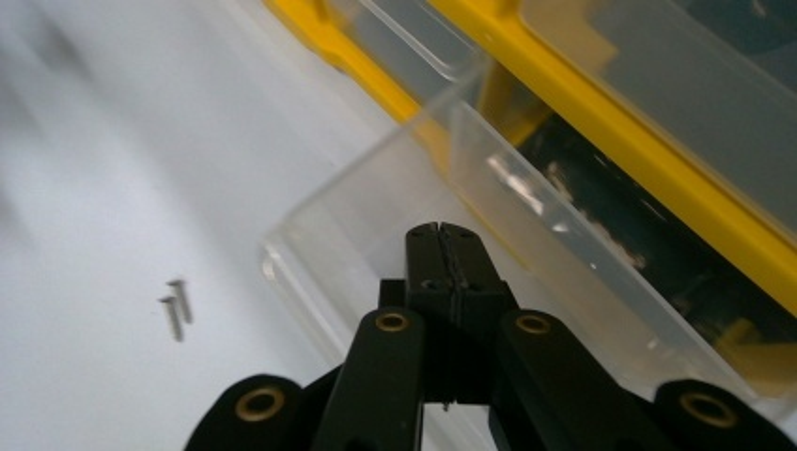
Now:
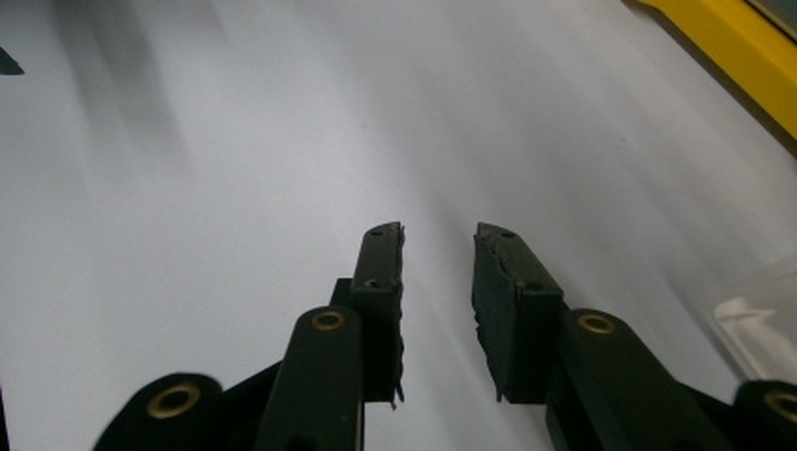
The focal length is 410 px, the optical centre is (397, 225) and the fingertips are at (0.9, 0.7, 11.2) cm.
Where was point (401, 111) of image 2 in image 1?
[181, 171]
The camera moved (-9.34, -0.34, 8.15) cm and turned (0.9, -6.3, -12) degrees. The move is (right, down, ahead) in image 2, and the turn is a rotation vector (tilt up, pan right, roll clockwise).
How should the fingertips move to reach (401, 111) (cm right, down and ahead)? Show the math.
Same point in image 1: (181, 171)
Lens distortion: small
Without the rotation = (181, 171) rotated by (-0.9, 6.3, 12) degrees = (250, 143)
Disparity in x = 250 - 401 = -151 px
Pixels from centre = 250 - 397 = -147 px
Depth = (focal length * move right - pixels from centre * move ahead) / disparity = (410 * (-9.34) - (-147) * 8.15) / (-151) = (-3829.4 - (-1198.05)) / (-151) = -2631.35 / (-151) = 17.4 cm
Right of the camera = (x - centre x) * depth / focal length = (401 - 397) * 17.4 / 410 = 0.2 cm
Down from the camera = (y - centre y) * depth / focal length = (111 - 225) * 17.4 / 410 = -4.8 cm
Offset = (right, down, depth) - fingertips = (0.2, -4.8, 17.4) - (0.9, 0.7, 11.2) = (-0.7, -5.5, 6.2) cm
Would closing now pinch that exact spot? no
